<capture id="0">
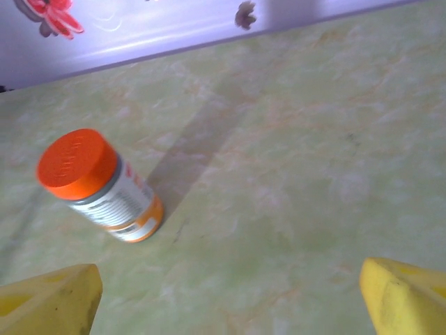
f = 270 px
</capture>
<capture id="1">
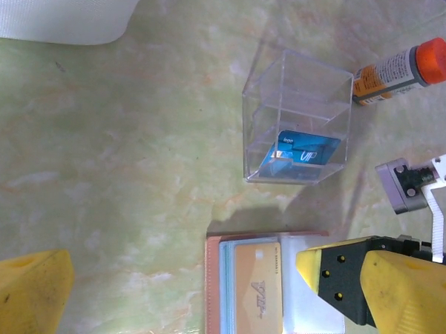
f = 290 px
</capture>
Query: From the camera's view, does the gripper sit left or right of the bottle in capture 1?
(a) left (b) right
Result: a
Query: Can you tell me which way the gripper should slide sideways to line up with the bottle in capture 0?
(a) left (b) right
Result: a
